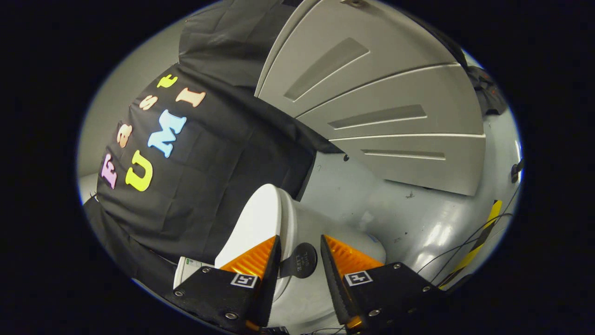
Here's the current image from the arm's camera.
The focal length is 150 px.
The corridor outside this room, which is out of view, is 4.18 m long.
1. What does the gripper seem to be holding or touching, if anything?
Seemingly a dark round part on a white object
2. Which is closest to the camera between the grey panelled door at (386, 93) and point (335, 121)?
The grey panelled door at (386, 93).
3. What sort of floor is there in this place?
A smooth, shiny grey floor
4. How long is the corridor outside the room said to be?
4.18 m
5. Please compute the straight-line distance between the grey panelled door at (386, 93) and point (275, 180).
About 1067mm.
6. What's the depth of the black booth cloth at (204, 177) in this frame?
About 897mm.
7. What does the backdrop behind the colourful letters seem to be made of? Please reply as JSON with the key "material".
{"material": "fabric"}
